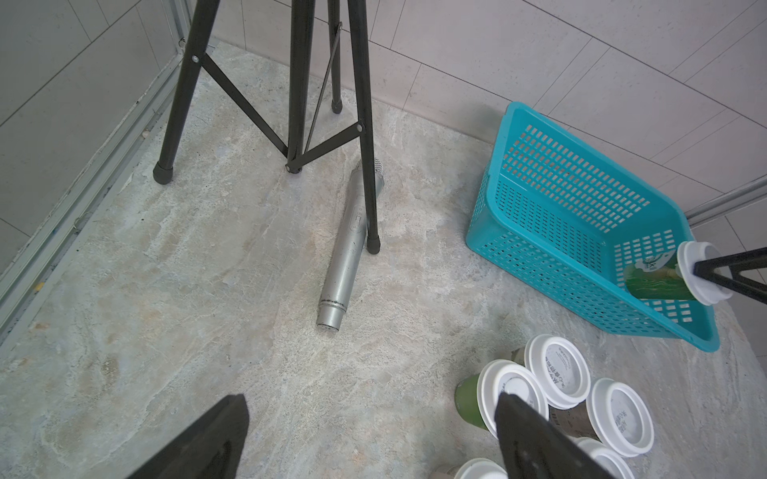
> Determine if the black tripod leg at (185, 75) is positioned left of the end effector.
yep
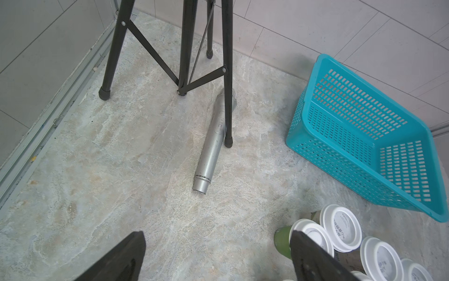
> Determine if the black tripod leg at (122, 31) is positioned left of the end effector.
yep
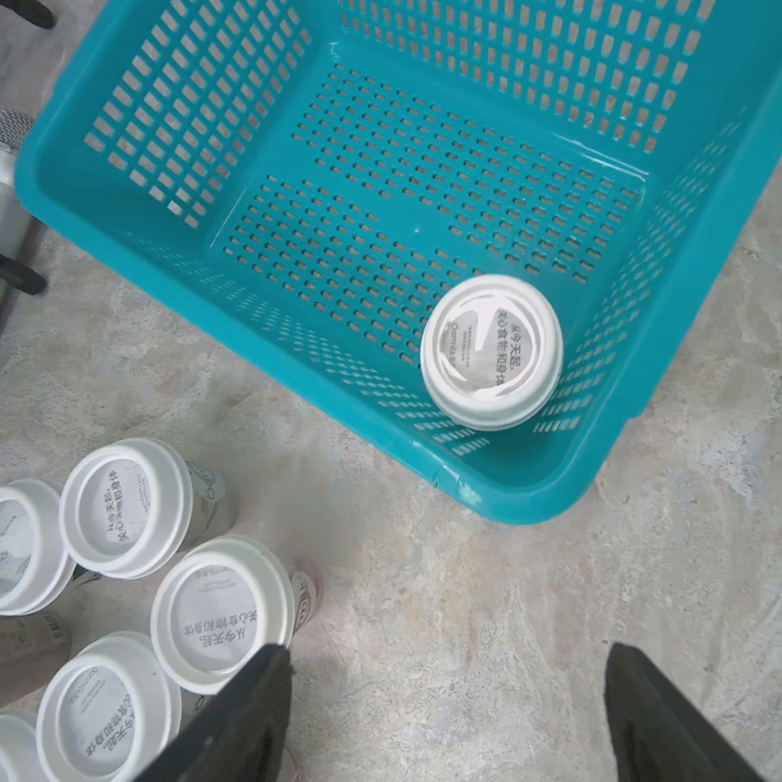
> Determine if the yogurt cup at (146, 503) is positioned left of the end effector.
yep
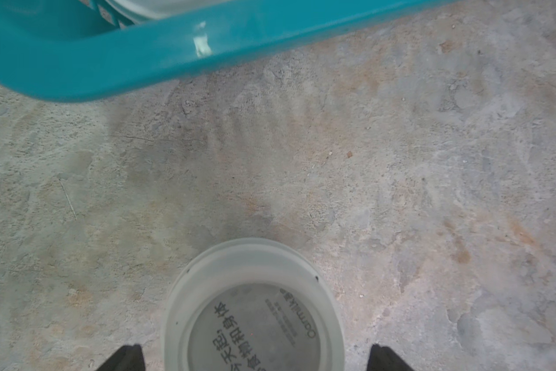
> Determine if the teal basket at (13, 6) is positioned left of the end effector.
yep
